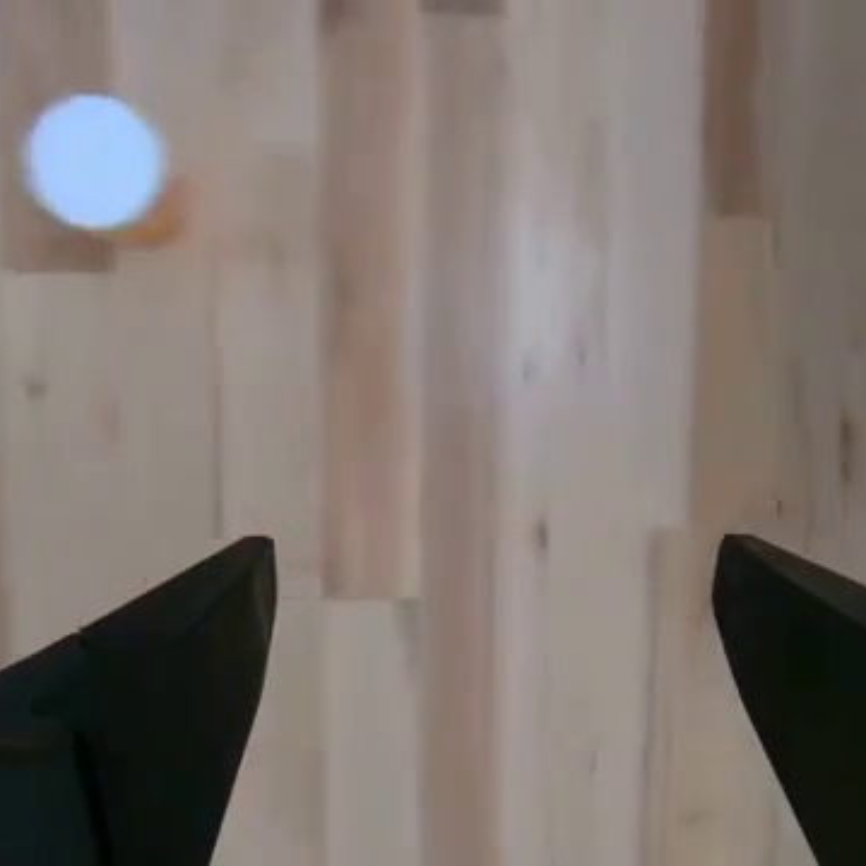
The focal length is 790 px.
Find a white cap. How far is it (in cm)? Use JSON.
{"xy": [92, 155], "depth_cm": 26.0}
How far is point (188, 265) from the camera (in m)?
0.333
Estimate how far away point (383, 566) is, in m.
0.361
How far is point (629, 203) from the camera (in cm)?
35.7
